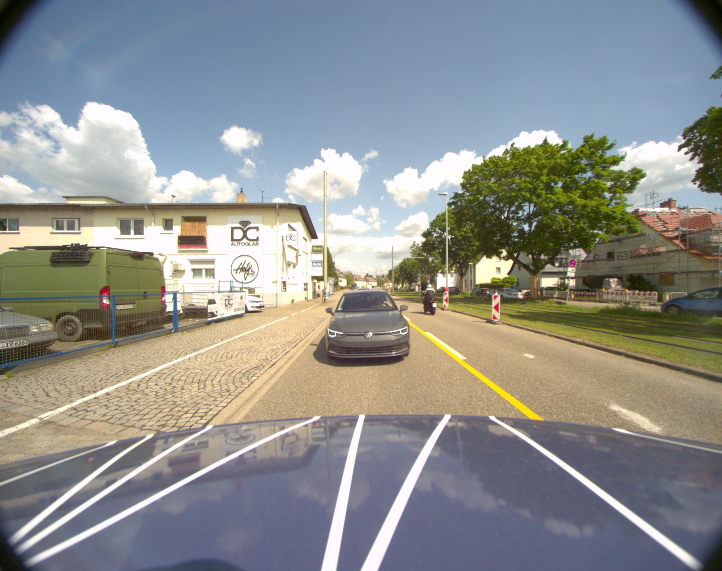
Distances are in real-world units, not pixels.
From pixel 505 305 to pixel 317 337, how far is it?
1887 cm

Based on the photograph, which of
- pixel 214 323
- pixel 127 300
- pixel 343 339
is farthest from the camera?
pixel 214 323

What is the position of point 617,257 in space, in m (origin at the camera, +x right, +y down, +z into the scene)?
(28.28, -3.43, 28.08)

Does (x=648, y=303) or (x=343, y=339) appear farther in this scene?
(x=648, y=303)

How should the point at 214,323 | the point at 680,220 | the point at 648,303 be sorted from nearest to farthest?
the point at 214,323 < the point at 648,303 < the point at 680,220

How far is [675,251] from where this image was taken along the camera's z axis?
75.3ft

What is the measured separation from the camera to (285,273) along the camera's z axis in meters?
18.9

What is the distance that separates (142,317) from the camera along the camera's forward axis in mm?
6809

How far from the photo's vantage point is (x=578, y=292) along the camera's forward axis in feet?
88.8

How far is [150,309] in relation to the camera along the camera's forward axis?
26.3 feet

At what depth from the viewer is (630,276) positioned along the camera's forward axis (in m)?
26.3

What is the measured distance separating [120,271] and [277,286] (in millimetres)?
10772

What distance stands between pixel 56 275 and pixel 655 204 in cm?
4209

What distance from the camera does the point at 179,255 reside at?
58.7 ft

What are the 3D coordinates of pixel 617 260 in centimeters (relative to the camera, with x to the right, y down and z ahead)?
(2830, -306, 2812)

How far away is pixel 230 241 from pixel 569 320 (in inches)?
813

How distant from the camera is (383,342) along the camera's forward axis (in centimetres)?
472

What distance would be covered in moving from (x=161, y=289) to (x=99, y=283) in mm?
1900

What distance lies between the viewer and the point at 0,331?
4344 millimetres

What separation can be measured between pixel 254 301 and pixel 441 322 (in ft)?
33.6

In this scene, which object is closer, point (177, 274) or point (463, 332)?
point (463, 332)

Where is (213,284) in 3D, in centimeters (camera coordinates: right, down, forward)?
(-1053, -24, 1792)
